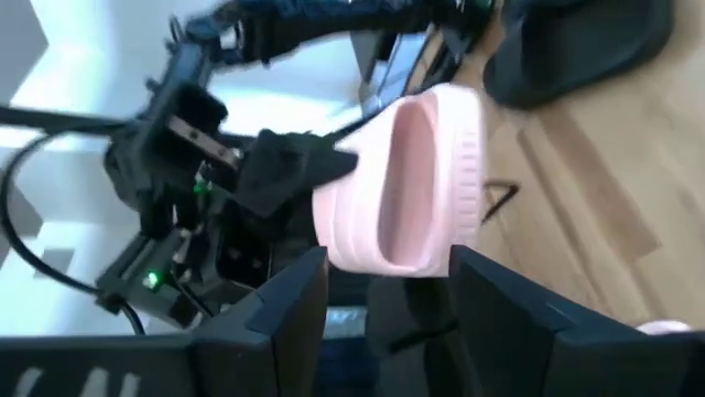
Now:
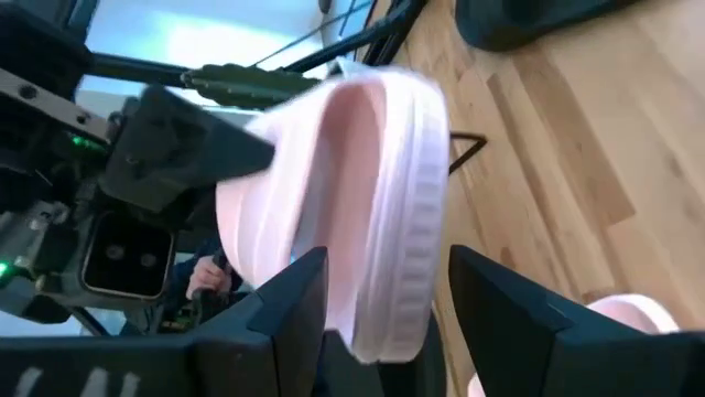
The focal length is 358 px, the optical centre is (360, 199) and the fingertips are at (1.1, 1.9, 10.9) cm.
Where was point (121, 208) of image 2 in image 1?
[238, 222]
